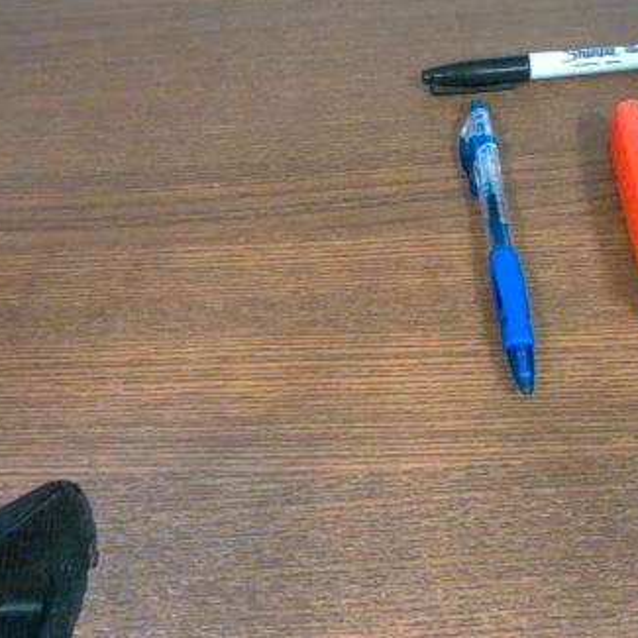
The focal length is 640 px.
left-right and up-down from the gripper's centerline to the blue pen located at column 479, row 154 - right by 3 centimeters, up by 0 centimeters
axial distance tip to the blue pen located at column 479, row 154 - 20 centimeters
